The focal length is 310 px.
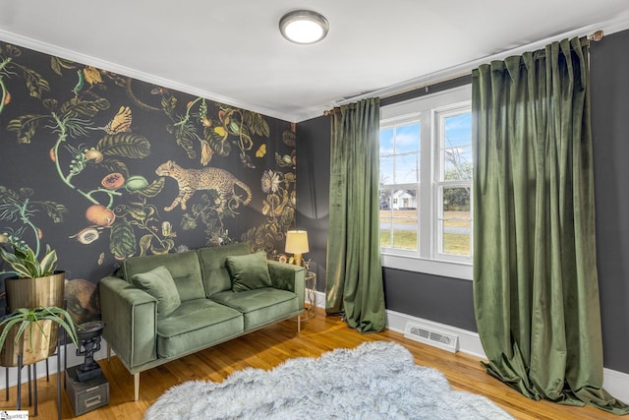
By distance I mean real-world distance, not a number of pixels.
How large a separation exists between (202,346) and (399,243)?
2.18 metres

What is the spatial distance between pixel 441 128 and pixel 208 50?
7.39 feet

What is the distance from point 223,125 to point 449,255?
283cm

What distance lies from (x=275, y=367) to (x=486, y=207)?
2197 mm

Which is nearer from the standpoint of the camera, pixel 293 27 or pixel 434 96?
pixel 293 27

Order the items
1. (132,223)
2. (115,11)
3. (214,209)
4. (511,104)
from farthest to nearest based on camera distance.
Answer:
(214,209)
(132,223)
(511,104)
(115,11)

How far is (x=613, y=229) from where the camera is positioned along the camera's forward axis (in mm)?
2180

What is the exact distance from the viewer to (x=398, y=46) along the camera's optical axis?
250 cm

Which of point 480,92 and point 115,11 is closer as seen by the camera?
point 115,11

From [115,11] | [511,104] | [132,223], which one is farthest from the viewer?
[132,223]

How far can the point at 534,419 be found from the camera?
1974mm

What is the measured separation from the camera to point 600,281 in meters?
2.22

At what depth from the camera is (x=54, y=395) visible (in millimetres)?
2197

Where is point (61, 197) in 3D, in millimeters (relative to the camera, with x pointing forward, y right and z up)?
(2557, -2062, 104)

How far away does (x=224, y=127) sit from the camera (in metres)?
3.64

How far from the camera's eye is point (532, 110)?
2.39 m

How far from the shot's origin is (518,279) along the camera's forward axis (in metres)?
2.42

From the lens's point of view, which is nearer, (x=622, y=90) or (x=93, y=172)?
(x=622, y=90)

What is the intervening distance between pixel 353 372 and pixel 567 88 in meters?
2.64

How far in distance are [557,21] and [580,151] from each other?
0.91 metres

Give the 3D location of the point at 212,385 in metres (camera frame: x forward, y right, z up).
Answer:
(2.29, -0.74, -1.28)

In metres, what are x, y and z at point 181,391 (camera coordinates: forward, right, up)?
(2.21, -0.94, -1.28)

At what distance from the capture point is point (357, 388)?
89.2 inches
